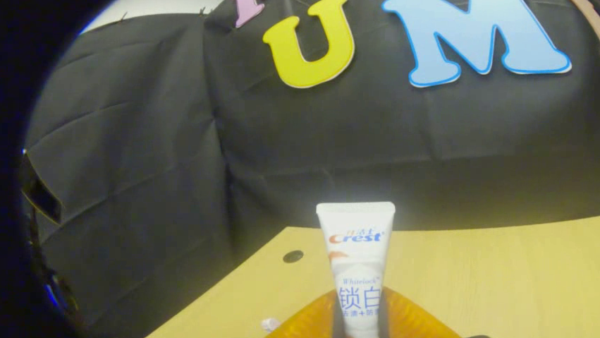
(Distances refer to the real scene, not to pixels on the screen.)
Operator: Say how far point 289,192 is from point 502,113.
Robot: 64.7 cm
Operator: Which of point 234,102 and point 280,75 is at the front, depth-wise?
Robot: Point 280,75
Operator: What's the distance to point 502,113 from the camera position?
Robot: 28.8 cm
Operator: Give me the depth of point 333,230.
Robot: 11.9 cm
